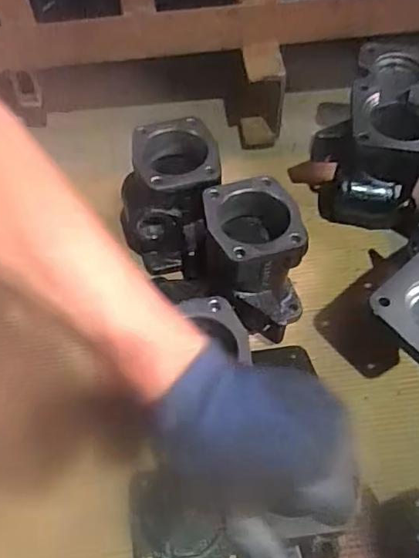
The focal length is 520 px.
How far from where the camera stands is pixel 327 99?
33.97 inches

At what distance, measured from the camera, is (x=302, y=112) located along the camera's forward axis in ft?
2.76

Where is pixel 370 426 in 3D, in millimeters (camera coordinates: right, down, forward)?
(167, 157, 529)

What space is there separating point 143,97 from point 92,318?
0.59 meters

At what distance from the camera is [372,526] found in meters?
0.47

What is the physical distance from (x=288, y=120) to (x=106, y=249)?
58.8 centimetres

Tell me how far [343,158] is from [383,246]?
0.12 m

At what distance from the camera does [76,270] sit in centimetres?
29.3

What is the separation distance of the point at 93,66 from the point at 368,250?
44.2 centimetres

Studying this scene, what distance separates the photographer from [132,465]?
0.51 m

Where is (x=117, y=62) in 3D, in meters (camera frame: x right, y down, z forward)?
(-0.123, -0.276, 0.761)

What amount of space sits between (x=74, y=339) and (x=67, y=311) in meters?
0.32

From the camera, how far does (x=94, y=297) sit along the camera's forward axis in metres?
0.29

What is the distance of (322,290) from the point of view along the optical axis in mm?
640

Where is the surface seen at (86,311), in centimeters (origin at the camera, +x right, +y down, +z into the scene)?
(-6.9, 2.1, 29.4)

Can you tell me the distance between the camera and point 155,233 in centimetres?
61.8

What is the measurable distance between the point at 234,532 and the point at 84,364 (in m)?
0.33

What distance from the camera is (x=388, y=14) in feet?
2.35
